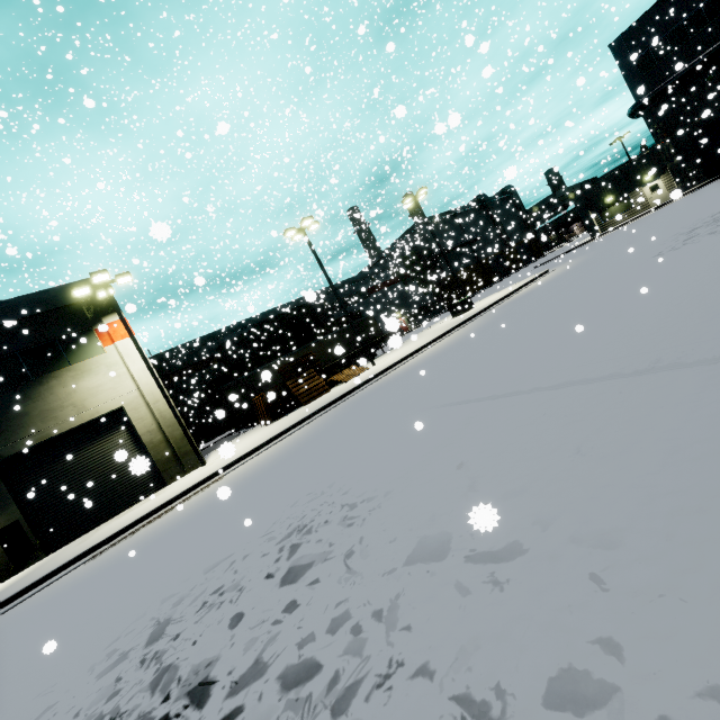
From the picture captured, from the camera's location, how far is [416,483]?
452cm

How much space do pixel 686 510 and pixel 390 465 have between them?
3.72 meters

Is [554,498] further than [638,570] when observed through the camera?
Yes

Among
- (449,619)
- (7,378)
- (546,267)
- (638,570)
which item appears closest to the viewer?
(638,570)

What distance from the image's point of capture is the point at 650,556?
2.08 meters

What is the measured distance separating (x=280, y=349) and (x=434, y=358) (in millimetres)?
22279

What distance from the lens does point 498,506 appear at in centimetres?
323

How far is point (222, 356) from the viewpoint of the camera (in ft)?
118

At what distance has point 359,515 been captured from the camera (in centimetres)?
448

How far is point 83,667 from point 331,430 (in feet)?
23.7

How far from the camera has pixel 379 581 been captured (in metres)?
3.10

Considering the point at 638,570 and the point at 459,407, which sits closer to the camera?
the point at 638,570

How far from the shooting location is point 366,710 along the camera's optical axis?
2.06 meters

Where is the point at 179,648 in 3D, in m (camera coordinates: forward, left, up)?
(3.66, 1.84, -2.94)

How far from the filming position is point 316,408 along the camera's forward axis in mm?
15688

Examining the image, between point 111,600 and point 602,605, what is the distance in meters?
7.58

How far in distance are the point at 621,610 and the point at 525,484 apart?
1.48 metres

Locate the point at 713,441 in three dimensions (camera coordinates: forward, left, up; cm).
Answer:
(266, -261, -60)

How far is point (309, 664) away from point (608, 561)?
2.15 meters

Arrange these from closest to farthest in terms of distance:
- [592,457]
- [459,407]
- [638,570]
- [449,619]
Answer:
[638,570] < [449,619] < [592,457] < [459,407]

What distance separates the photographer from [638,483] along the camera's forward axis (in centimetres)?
266

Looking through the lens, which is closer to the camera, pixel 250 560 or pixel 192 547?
pixel 250 560

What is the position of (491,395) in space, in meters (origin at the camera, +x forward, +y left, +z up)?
(6.34, -2.31, -0.62)
